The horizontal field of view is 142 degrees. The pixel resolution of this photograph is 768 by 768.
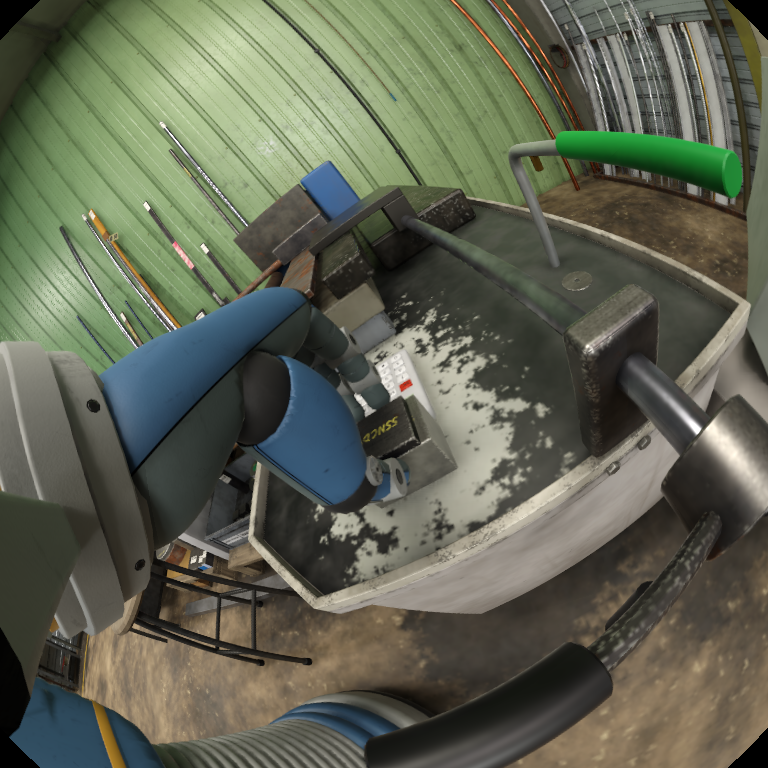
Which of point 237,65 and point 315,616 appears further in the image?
point 237,65

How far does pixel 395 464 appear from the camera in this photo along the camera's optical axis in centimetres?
21.6

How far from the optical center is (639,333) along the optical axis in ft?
0.391

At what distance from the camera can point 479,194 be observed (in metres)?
1.901

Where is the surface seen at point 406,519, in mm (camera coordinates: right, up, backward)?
(21, -129, -276)

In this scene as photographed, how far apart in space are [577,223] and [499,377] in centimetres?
31.2

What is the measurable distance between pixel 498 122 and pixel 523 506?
2.493 m

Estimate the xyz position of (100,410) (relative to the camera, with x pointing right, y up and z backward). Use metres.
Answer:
(-0.069, -0.006, -0.053)

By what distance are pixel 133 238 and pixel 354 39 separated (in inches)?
81.88

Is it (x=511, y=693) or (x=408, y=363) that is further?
(x=408, y=363)

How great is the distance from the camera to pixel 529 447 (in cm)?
25.0

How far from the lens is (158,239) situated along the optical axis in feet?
5.506

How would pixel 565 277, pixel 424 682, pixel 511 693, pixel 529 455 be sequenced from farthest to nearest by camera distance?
pixel 424 682 → pixel 565 277 → pixel 529 455 → pixel 511 693

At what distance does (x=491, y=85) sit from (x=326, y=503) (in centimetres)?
261.4

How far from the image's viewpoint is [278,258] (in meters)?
0.756

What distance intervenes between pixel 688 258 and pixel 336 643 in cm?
204.6

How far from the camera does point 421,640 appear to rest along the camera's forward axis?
650mm

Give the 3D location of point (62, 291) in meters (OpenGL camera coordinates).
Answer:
(-2.835, 0.816, -1.588)

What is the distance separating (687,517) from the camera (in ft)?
0.243

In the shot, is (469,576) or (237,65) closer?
(469,576)

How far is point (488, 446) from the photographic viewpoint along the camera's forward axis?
0.909 ft

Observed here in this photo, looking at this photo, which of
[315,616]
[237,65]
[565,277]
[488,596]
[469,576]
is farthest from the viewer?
[237,65]

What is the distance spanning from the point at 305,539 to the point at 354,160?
2136mm
